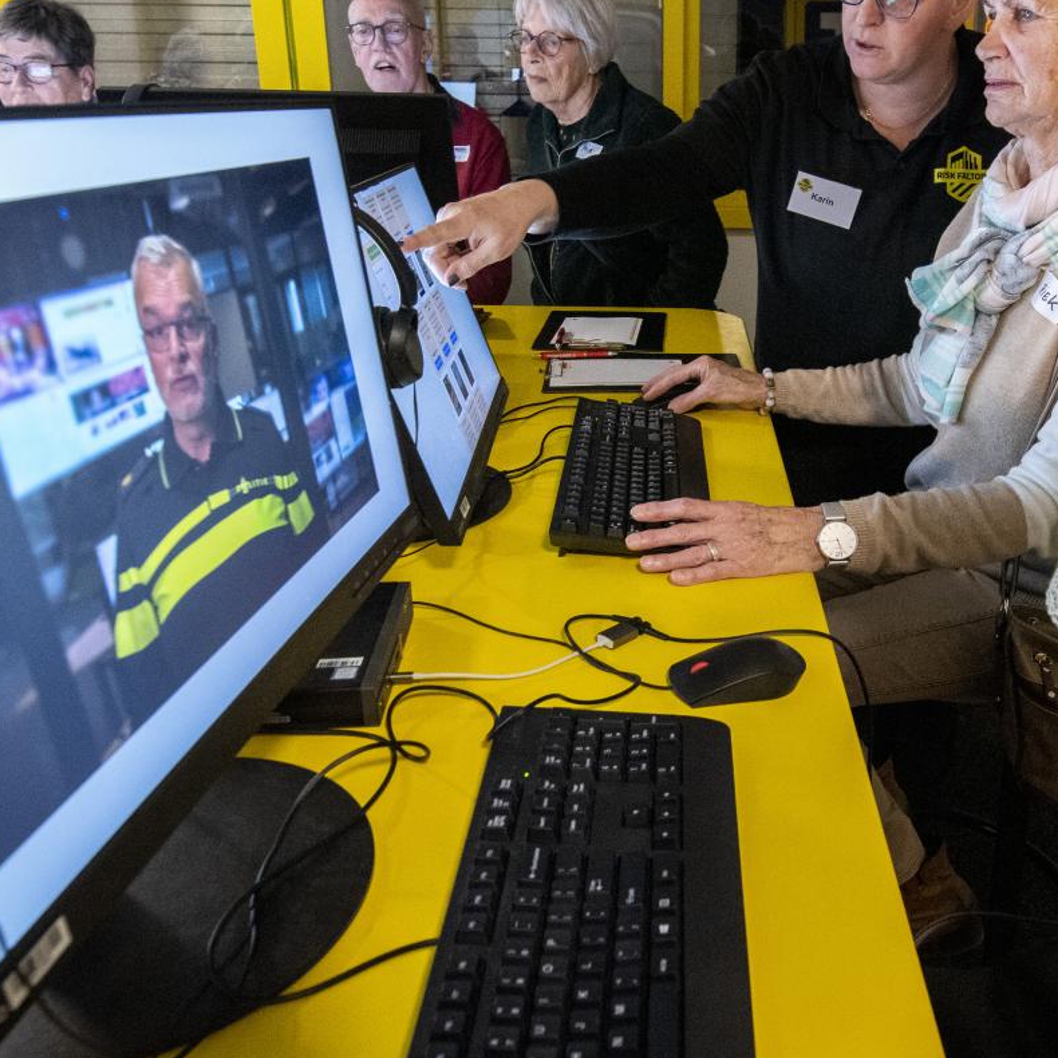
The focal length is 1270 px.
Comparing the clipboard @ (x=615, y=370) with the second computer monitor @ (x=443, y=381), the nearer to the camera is the second computer monitor.
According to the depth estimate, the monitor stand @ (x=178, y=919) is 78.3 centimetres from the camera.
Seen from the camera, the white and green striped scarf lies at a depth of 137.7 centimetres.
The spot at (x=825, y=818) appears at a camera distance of 87.9 centimetres.
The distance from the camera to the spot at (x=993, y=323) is 144.0 centimetres.
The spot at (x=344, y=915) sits 79.5 centimetres from the camera.
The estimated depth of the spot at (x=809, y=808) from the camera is 88.8 centimetres.
